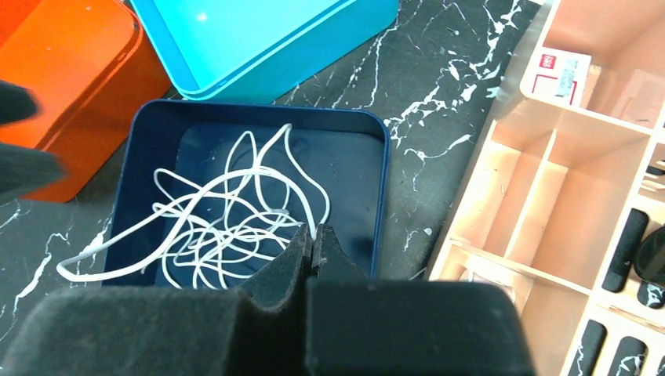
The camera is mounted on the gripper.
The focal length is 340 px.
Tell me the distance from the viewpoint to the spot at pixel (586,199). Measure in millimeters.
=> 187 millimeters
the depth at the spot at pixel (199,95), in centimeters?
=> 24 centimeters
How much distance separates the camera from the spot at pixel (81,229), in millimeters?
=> 305 millimeters
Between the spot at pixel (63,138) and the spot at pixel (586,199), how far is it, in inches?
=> 14 inches
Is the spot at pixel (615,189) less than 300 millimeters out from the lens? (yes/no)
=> yes
